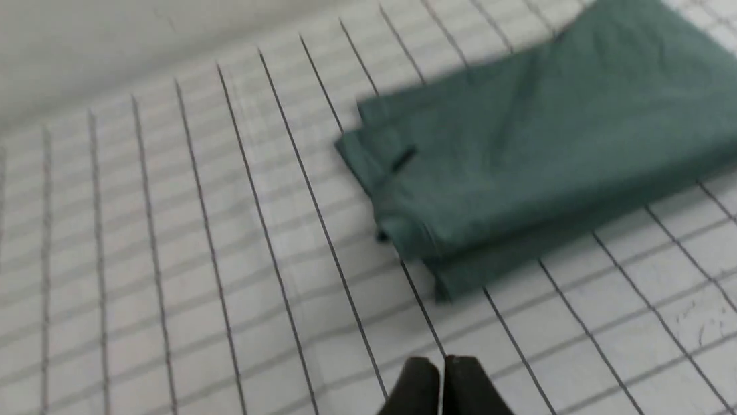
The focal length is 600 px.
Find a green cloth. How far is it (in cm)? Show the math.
Position in the image: (503, 156)
Opposite edges: (374, 216), (726, 51)
Apparent size = √((726 − 374)² + (216 − 51)²) = 389 px
True size ≈ 32.0 cm
Distance = focal length × true size / apparent size = 600 × 32.0 / 389 = 49.4 cm
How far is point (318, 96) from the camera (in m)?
0.627
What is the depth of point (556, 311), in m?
0.429
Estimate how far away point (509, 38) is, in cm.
63.5
